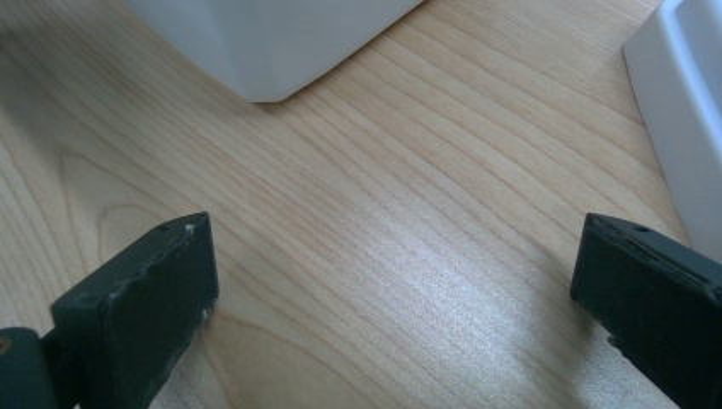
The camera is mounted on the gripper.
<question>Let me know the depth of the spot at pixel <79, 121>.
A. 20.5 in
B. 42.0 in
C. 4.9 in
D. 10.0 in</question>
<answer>C</answer>
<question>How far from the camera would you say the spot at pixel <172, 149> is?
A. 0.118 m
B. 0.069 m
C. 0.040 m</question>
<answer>A</answer>
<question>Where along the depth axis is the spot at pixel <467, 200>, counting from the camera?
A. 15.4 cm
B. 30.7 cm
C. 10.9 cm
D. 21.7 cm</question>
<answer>C</answer>
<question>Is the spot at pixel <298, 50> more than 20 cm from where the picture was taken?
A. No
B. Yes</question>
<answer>A</answer>
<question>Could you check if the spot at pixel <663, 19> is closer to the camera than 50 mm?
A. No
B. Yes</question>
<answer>A</answer>
